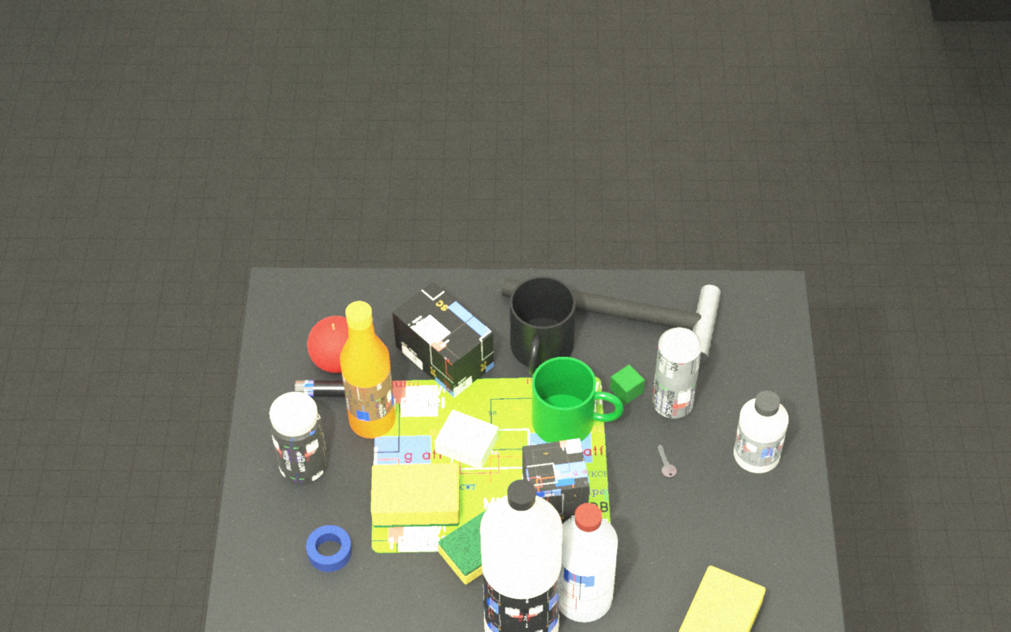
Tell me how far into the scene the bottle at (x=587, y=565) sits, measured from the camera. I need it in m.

1.9

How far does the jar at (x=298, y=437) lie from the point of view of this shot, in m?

2.1

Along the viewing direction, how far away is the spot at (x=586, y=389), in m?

2.2

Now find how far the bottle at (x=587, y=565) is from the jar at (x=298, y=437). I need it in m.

0.4

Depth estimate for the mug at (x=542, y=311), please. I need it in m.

2.3

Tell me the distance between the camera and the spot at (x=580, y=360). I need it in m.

2.3

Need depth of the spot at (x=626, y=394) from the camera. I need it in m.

2.2

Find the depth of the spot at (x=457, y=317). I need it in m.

2.2

